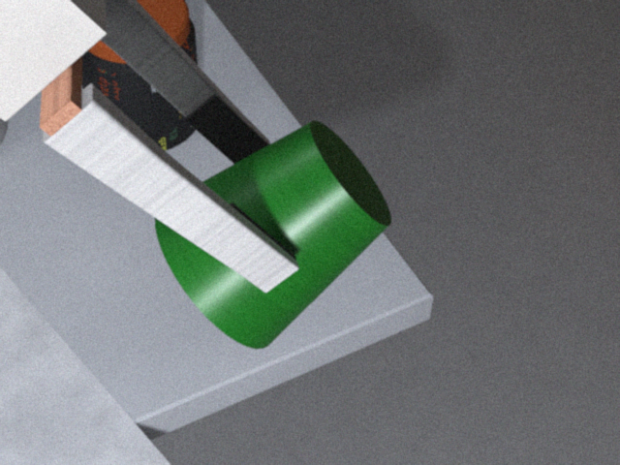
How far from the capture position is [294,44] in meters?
2.40

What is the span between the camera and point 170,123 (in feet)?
2.75

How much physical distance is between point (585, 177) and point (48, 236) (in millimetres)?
1528

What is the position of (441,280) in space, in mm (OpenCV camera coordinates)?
(231, 84, 1973)

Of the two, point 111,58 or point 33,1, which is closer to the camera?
point 33,1

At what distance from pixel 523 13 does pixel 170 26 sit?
1815 millimetres

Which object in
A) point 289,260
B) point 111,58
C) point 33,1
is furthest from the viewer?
point 111,58

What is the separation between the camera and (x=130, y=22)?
1.580ft

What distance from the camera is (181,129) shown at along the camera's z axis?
2.792ft

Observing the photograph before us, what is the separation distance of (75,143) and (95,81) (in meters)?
0.44

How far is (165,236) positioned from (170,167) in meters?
0.08

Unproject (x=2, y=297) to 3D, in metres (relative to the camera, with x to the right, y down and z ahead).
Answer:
(-0.210, 0.045, 0.765)

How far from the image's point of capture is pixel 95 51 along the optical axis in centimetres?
79.1

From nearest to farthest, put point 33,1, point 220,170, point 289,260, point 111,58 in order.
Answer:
point 33,1 → point 289,260 → point 111,58 → point 220,170

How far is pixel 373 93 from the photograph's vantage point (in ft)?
7.54

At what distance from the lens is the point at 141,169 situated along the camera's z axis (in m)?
0.40

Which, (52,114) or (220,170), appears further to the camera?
(220,170)

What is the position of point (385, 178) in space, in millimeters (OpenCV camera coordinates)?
(143, -102, 2136)

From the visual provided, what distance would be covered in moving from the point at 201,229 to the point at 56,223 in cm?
41.1

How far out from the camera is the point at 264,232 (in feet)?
1.47

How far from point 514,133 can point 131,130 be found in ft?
6.24

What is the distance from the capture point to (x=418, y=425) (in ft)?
5.83

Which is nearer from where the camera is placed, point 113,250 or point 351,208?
point 351,208
